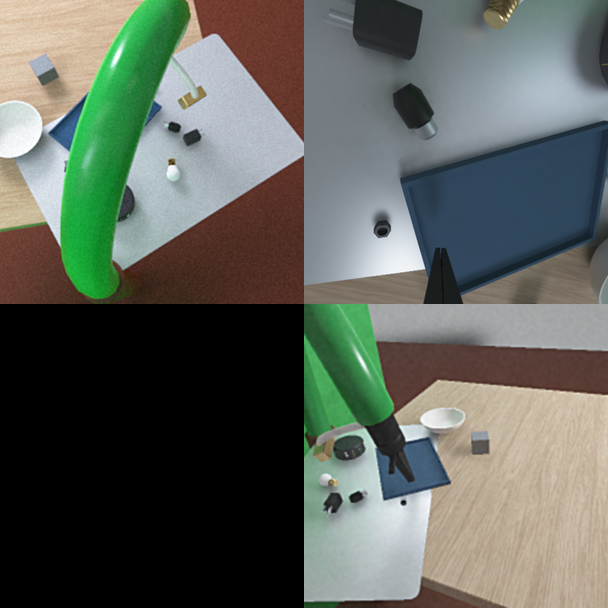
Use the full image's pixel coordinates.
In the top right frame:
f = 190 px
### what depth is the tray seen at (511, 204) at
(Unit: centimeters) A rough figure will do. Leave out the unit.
21

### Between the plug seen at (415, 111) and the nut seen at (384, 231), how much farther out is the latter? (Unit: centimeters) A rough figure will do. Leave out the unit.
4

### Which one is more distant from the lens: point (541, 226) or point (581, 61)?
point (541, 226)

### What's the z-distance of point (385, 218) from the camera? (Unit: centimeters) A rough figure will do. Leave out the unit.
16

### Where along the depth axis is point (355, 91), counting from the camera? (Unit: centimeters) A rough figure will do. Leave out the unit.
12

